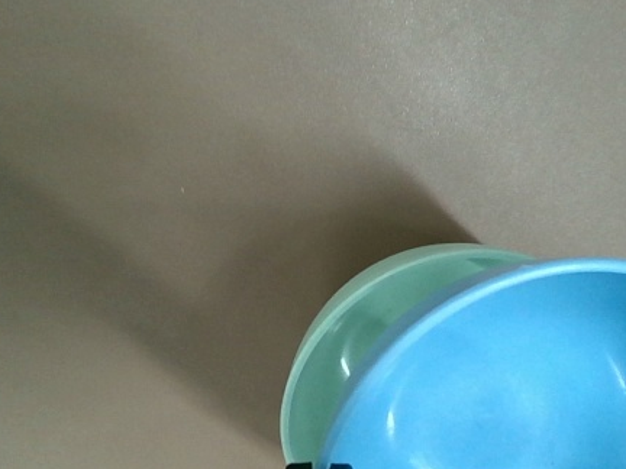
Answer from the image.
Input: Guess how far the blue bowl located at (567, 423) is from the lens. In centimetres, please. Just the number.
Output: 17.6
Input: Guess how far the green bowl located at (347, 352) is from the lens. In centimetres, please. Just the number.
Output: 22.0
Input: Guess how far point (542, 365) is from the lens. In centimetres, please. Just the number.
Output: 17.2
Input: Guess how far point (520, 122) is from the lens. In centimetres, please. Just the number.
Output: 23.3
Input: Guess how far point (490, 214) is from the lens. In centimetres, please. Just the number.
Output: 24.3
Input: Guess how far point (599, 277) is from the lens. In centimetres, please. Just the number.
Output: 15.2
